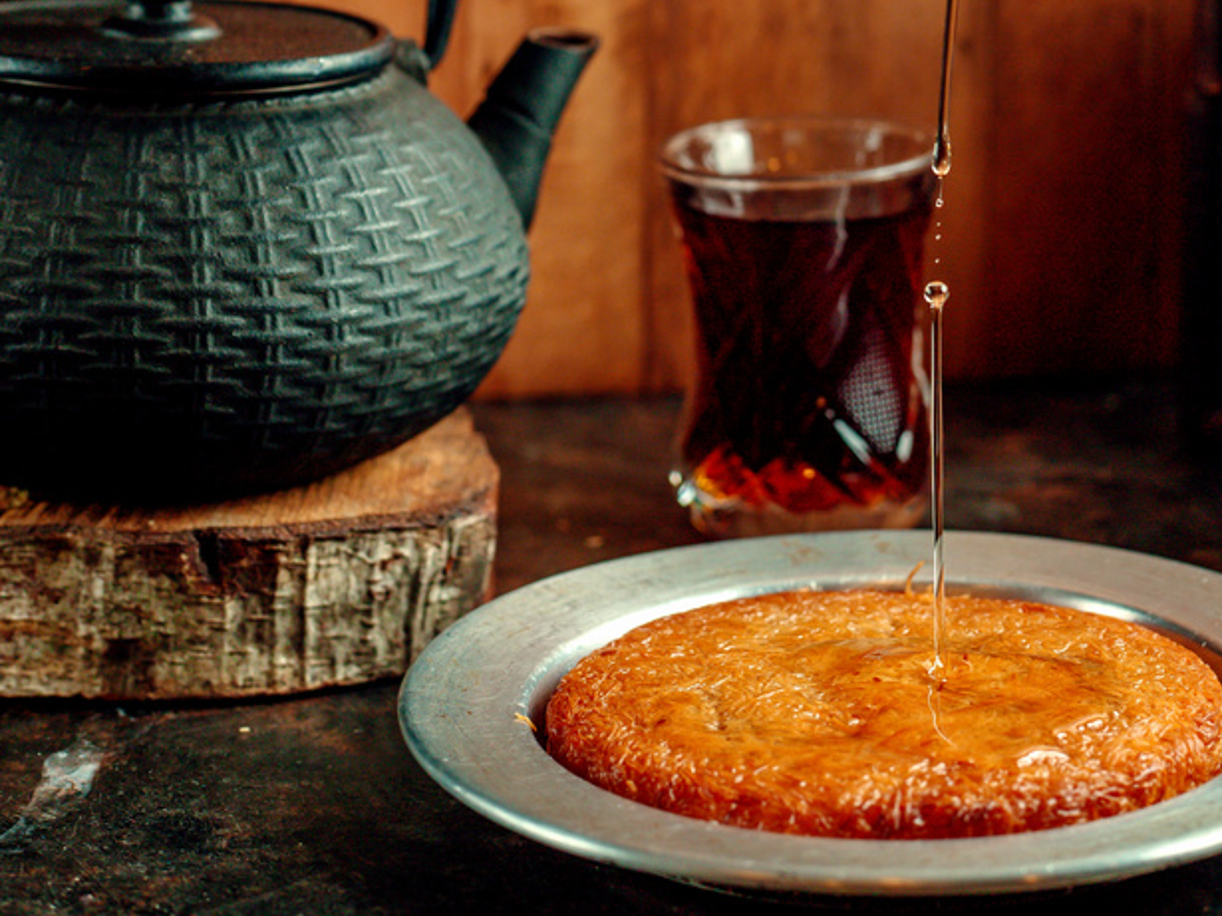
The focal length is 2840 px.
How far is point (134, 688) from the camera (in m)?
0.629
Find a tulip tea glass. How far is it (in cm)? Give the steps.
Position in the image: (803, 320)
Opposite edges: (803, 118), (803, 527)
Apparent span = 527 - 118 = 409 px
Physical span ≈ 10.2 cm
Depth = focal length · physical span / apparent span = 2840 · 10.2 / 409 = 70.8 cm
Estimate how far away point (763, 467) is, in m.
0.711
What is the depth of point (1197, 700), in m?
0.558
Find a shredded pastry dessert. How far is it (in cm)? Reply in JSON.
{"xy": [891, 720], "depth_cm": 54.9}
